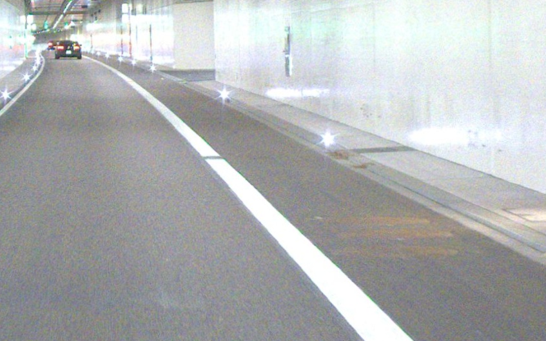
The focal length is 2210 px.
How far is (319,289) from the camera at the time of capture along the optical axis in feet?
45.7

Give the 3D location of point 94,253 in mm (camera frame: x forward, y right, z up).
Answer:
(16023, -1295, -602)

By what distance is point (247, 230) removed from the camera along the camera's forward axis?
59.7 feet

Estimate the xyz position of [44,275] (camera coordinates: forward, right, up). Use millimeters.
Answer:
(14560, -1505, -692)

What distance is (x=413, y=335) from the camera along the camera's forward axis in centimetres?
1171

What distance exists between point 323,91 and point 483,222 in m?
27.2

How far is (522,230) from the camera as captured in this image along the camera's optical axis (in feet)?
59.2

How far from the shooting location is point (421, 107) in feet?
102

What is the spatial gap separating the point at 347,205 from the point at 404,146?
1006cm

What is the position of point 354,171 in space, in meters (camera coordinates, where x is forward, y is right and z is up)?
(26.04, 0.96, 0.00)

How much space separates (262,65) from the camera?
64.2m

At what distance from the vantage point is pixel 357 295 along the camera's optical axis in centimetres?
1357

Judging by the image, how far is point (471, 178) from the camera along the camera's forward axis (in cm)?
2383

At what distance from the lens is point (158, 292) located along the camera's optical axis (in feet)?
45.1

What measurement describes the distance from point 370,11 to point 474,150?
1082cm
